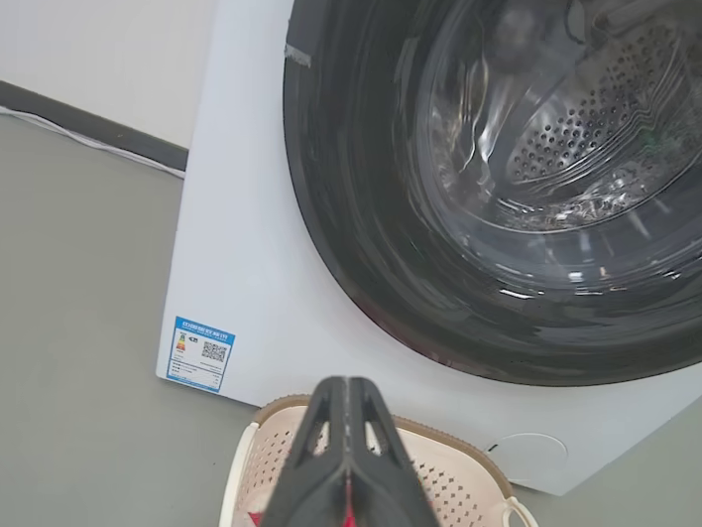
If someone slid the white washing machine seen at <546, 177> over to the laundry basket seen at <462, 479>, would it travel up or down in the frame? Down.
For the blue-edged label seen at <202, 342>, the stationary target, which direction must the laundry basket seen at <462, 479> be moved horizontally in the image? Left.
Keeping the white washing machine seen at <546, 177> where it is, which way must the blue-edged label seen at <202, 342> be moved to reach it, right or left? Right.
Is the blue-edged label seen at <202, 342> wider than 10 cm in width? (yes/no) No.
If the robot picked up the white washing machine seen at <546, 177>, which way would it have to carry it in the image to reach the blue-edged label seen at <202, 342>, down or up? Down.
